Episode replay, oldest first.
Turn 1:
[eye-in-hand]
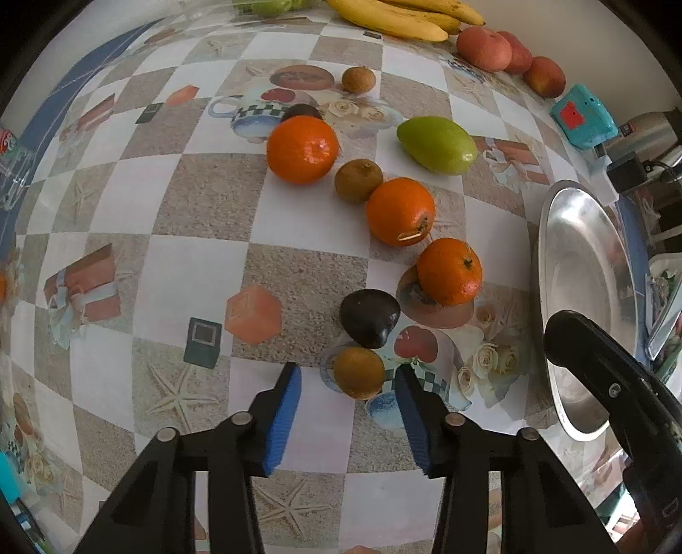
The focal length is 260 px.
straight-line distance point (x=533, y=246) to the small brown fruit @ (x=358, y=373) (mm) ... 174
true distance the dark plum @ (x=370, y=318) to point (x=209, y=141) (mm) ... 157
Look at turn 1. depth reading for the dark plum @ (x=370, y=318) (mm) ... 118
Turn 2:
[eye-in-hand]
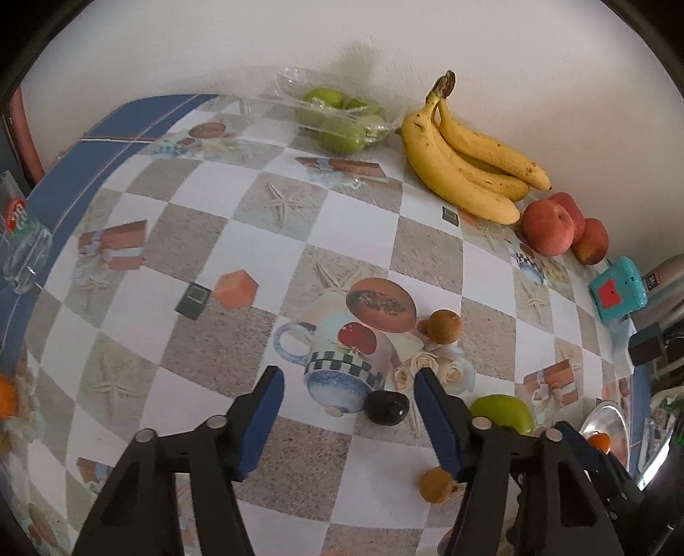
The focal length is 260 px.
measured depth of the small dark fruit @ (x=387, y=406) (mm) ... 139
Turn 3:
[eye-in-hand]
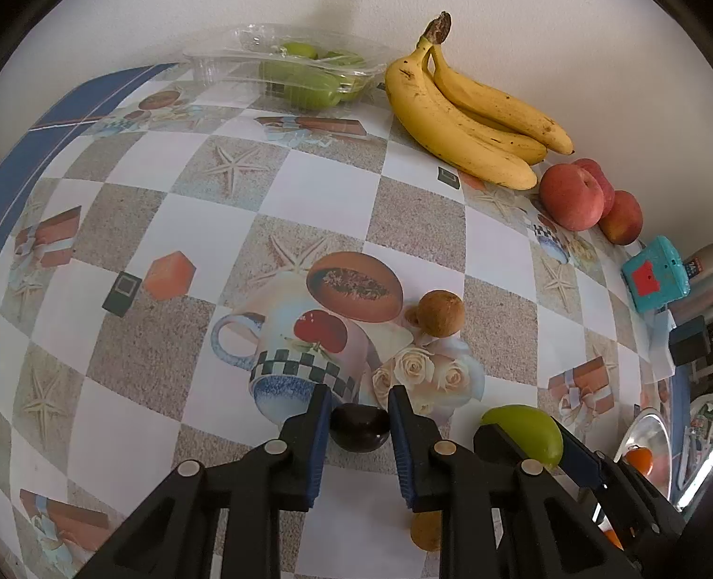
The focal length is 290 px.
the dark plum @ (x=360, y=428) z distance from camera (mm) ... 107
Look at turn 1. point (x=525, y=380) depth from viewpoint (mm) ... 154
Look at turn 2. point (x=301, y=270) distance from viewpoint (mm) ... 186
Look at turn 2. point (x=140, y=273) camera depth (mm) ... 157
